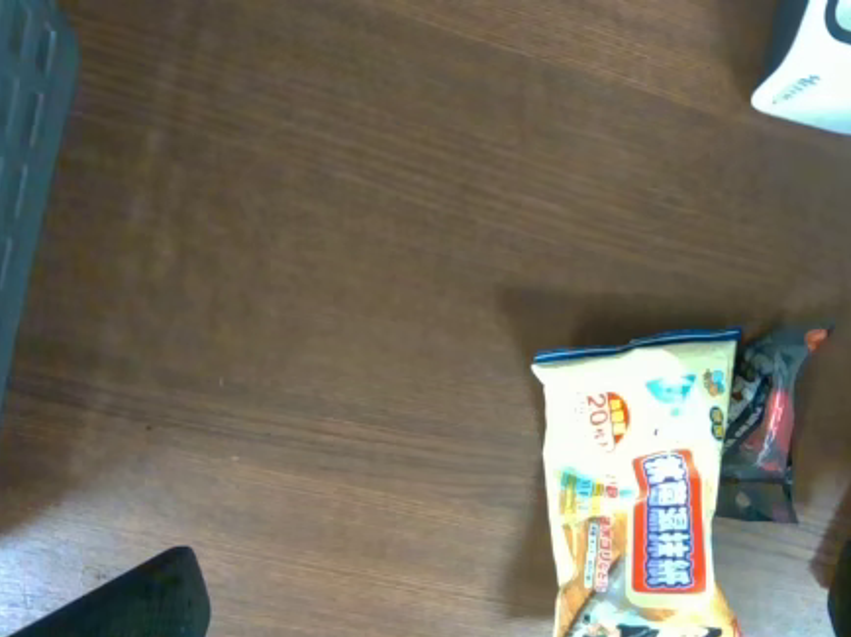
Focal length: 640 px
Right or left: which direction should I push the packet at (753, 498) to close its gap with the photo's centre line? left
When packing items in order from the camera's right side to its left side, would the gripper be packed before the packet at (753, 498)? no
